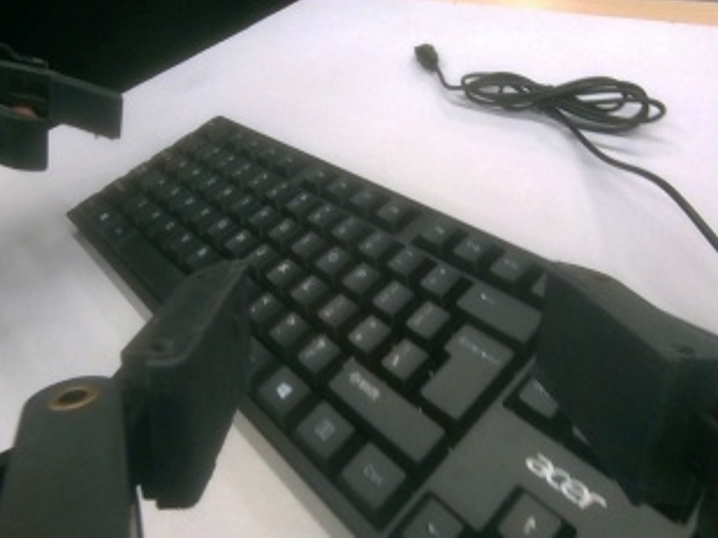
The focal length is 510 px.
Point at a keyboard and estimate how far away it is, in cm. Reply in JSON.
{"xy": [399, 404], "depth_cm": 17.4}
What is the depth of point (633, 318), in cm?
7.6
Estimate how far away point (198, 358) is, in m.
0.07
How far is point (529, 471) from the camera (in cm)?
15.1
